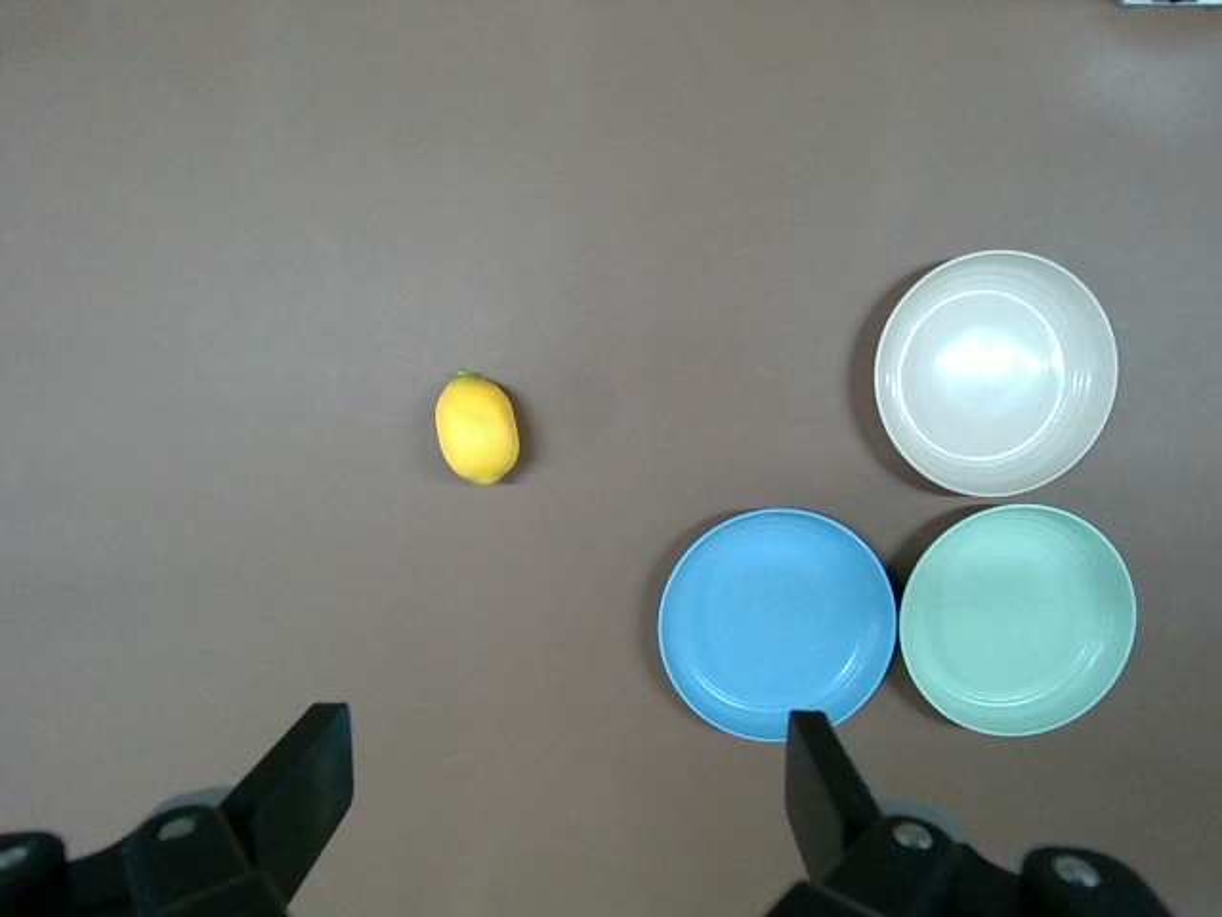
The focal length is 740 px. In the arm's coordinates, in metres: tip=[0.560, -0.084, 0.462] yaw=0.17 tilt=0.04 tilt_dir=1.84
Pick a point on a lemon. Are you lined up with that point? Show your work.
Lemon: at (478, 428)
Where the gripper would land: (608, 511)
Error right in the picture ≈ -0.096 m
Error up in the picture ≈ 0.072 m
Picture right, in the arm's axes = (cos(yaw), sin(yaw)) = (cos(0.17), sin(0.17)) = (0.986, 0.169)
Picture up, in the arm's axes = (-sin(yaw), cos(yaw)) = (-0.169, 0.986)
Move = error right × picture right + error up × picture up = -0.096 × (0.986, 0.169) + 0.072 × (-0.169, 0.986) = (-0.107, 0.055) m
Target = tip + move = (0.560, -0.084) + (-0.107, 0.055) = (0.453, -0.029) m
Distance to move = √((-0.107)² + 0.055²) = 0.120 m
Lined up (within 0.02 m)? 0.120 ≥ 0.02, so no
